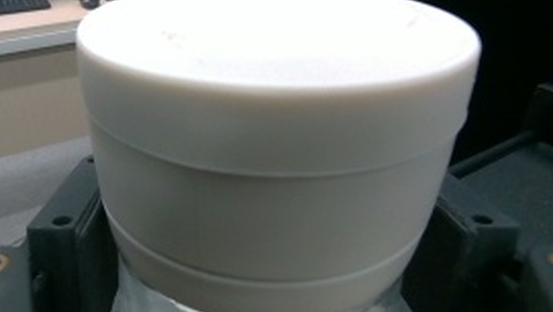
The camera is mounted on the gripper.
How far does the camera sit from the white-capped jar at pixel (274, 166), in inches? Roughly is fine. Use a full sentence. In camera coordinates, the white-capped jar at pixel (274, 166) has a depth of 2 in.
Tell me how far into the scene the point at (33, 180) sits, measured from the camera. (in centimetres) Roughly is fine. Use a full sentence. Relative to the camera, the point at (33, 180) sits at a depth of 190 cm.
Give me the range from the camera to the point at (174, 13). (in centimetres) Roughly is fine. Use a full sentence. From the viewpoint of this photo, the point at (174, 13) is 7 cm away.
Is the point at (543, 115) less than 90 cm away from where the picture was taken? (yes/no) yes
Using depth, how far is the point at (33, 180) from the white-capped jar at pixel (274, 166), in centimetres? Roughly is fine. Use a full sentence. Between the point at (33, 180) and the white-capped jar at pixel (274, 166), the distance is 216 cm.
